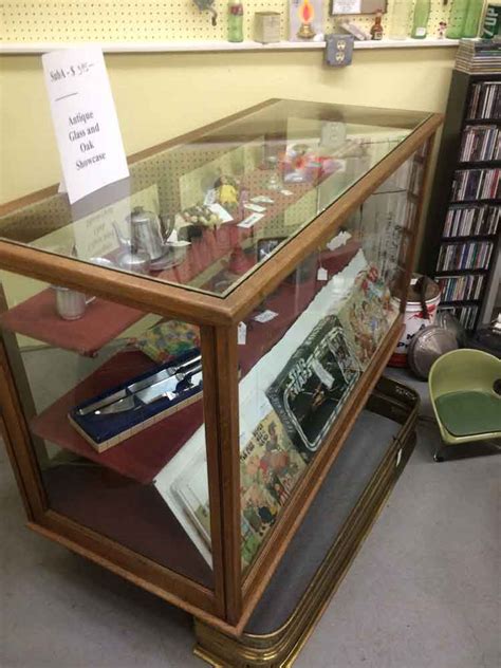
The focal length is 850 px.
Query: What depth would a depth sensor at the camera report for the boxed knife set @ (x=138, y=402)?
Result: 1.93 meters
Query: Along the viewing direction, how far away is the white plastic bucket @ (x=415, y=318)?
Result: 3.04 meters
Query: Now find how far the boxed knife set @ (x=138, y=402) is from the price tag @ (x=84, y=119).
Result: 0.63 meters
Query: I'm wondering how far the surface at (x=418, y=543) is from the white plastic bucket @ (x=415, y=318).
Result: 0.93 meters
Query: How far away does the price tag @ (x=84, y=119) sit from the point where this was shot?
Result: 1.69 meters
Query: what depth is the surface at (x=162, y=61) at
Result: 2.71 meters
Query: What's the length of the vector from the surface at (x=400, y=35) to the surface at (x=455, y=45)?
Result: 0.20 meters
